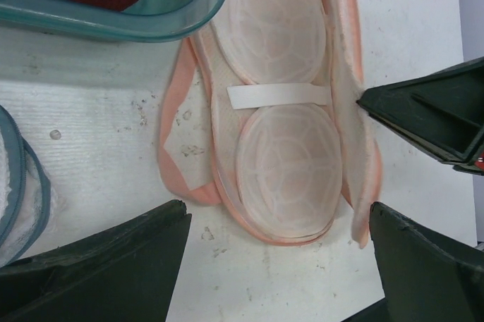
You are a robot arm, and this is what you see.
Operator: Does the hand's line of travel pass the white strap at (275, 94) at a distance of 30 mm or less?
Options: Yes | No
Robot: No
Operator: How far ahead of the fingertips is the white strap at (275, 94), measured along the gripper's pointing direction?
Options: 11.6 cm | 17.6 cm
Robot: 17.6 cm
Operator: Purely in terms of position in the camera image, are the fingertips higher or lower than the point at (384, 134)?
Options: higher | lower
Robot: lower
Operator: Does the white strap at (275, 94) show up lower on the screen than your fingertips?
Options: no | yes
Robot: no
